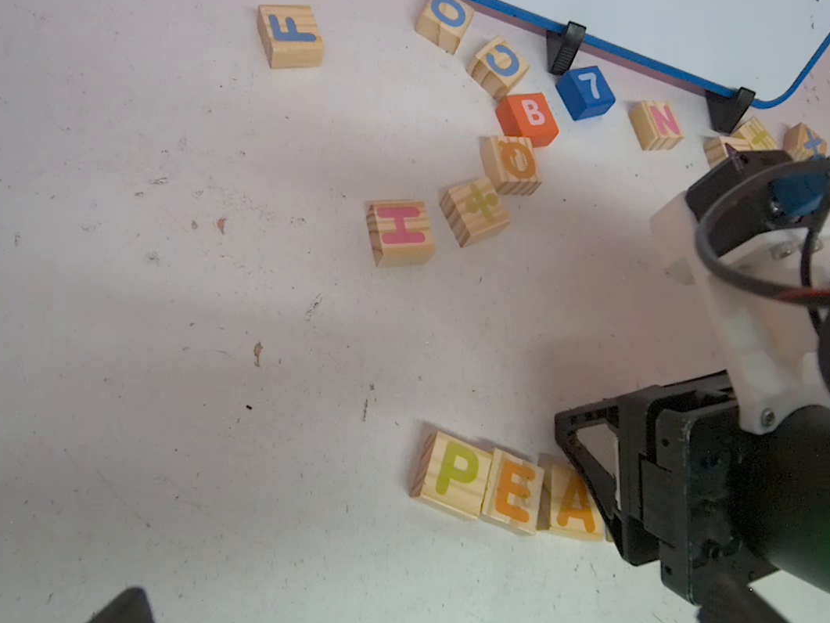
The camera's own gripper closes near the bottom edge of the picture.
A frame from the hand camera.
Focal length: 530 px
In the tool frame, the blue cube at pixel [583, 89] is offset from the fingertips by 0.121 metres to the right, 0.059 metres up and 0.320 metres forward.
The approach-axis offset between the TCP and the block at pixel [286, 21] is 0.268 metres.
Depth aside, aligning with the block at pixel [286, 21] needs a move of 0.065 metres to the left and 0.095 metres up.
